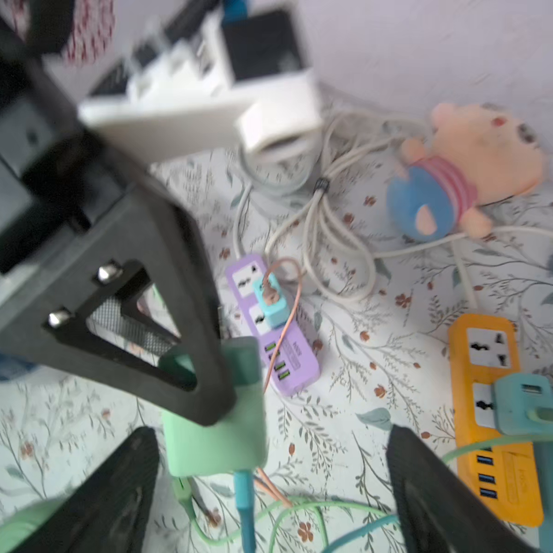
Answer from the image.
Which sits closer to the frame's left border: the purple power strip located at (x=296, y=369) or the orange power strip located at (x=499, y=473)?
the purple power strip
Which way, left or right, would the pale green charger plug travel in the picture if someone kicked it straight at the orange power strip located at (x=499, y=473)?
right
